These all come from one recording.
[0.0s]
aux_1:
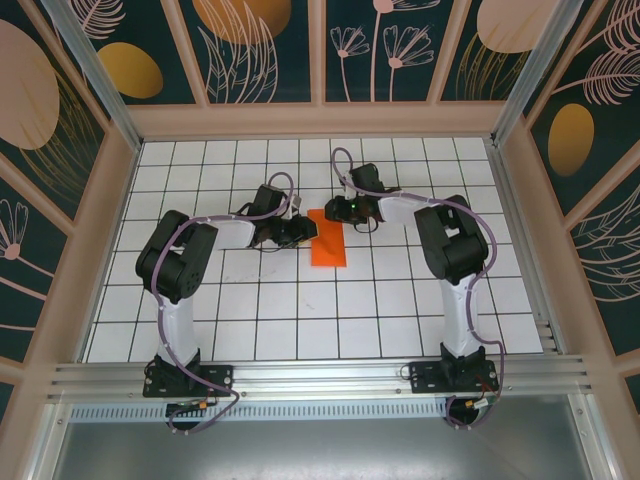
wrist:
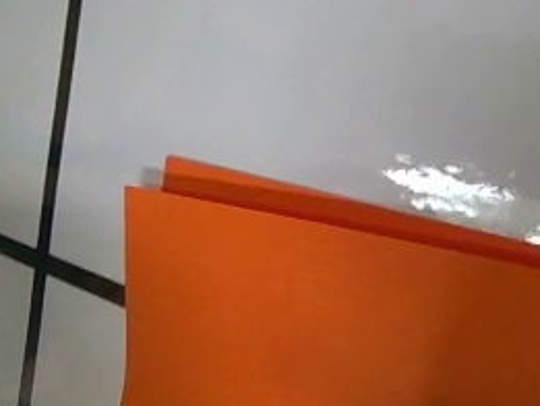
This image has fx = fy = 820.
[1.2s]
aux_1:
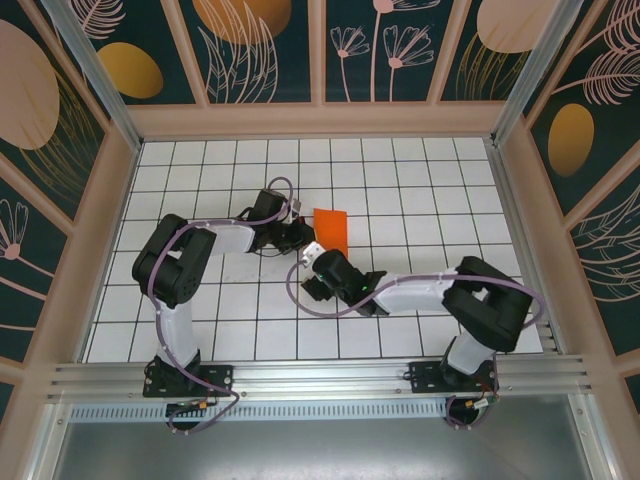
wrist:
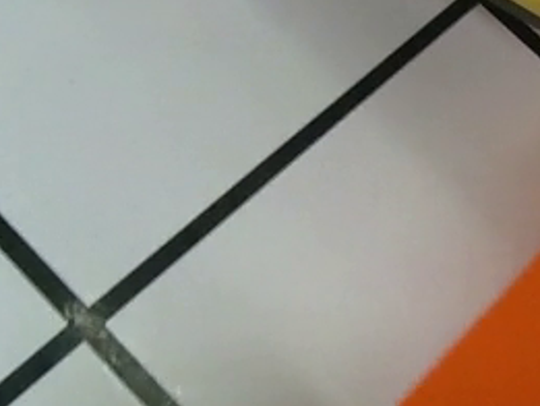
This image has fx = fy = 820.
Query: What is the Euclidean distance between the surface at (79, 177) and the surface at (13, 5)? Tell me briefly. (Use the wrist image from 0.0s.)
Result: ~39 millimeters
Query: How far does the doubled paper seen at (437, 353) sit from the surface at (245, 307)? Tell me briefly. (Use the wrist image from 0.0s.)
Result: My estimate is 33 millimeters.
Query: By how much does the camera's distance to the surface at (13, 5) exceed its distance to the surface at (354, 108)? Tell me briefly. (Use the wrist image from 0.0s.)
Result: The surface at (13, 5) is 55 millimeters farther back.
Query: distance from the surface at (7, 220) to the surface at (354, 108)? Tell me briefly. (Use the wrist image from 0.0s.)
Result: That's roughly 85 millimeters.
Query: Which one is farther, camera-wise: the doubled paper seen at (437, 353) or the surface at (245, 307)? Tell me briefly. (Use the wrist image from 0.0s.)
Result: The surface at (245, 307) is the more distant one.
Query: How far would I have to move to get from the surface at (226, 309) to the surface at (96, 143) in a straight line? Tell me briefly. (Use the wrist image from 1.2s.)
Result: About 38 millimeters, straight-line.
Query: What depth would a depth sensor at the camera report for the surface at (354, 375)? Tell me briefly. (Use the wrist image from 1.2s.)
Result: Approximately 139 millimeters.
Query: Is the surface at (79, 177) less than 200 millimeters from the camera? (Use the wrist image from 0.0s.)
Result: Yes.
